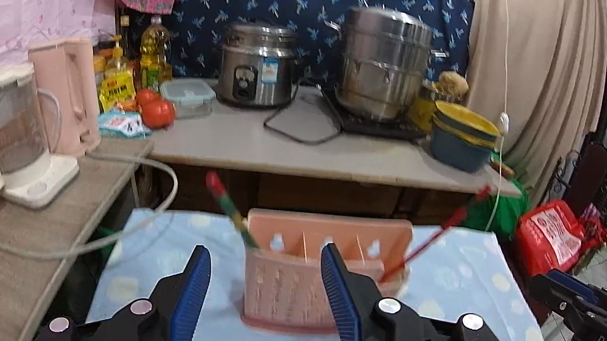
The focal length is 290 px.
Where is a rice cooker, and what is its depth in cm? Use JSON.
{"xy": [257, 66], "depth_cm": 80.2}
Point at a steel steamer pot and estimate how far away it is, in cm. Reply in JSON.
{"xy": [383, 66], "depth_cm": 69.9}
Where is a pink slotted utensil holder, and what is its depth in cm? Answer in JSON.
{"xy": [292, 284], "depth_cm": 28.1}
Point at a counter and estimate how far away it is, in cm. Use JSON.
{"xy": [311, 150], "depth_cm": 70.2}
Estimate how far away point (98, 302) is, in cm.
33.2
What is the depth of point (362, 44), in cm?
70.9
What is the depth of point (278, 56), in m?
0.806
